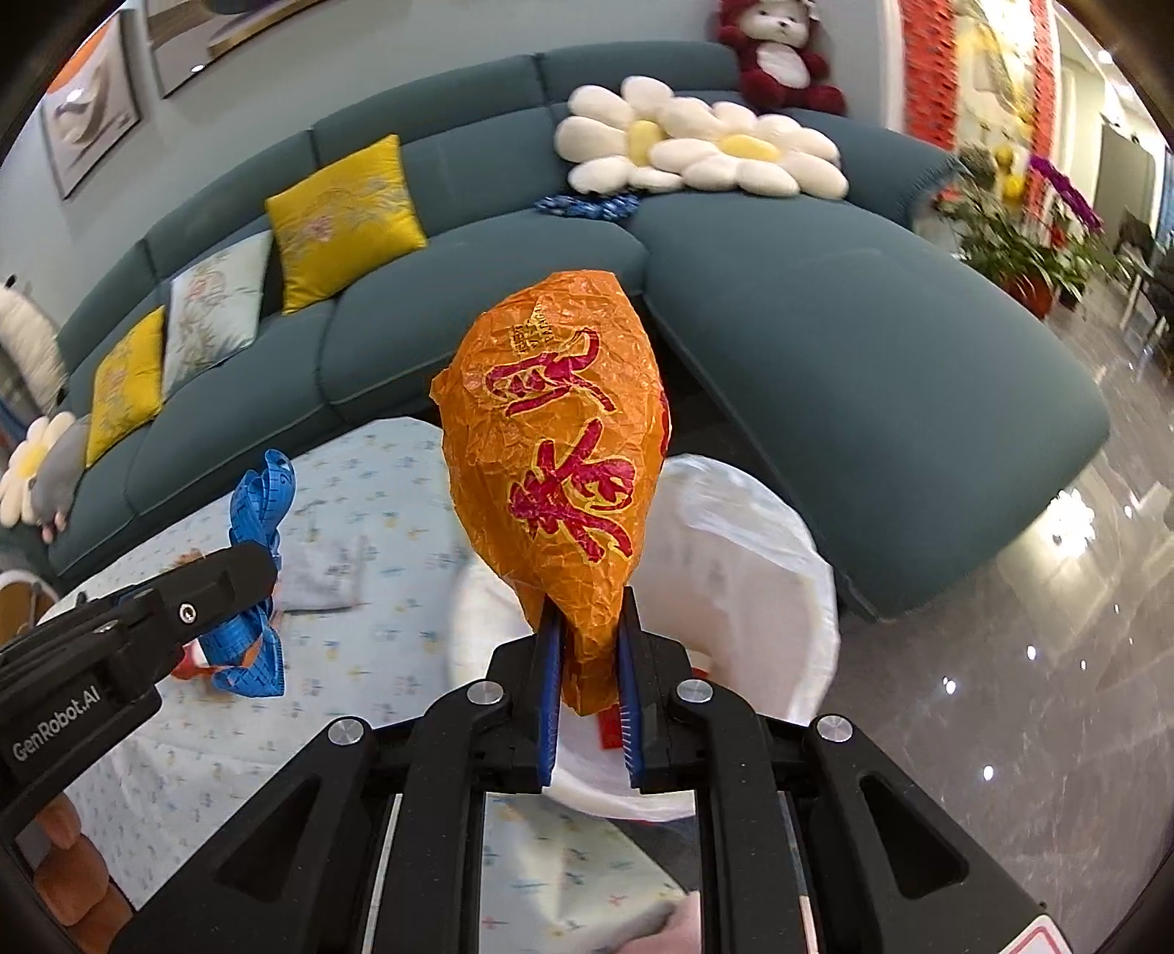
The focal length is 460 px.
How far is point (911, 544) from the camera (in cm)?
38.0
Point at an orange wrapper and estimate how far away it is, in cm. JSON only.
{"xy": [552, 402], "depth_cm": 11.8}
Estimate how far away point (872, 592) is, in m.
0.409
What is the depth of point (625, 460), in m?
0.115
